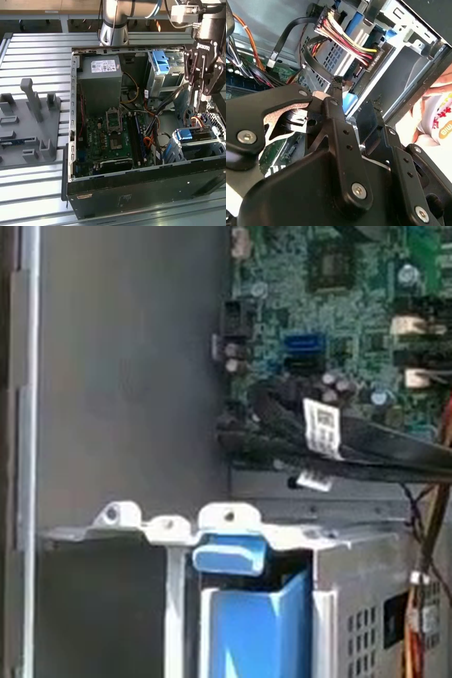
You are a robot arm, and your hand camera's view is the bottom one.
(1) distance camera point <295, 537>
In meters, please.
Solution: 0.212
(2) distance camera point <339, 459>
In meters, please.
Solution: 0.274
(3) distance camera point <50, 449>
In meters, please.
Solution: 0.244
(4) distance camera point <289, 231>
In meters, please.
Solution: 0.357
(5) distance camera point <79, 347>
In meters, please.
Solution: 0.264
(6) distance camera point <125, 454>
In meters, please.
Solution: 0.292
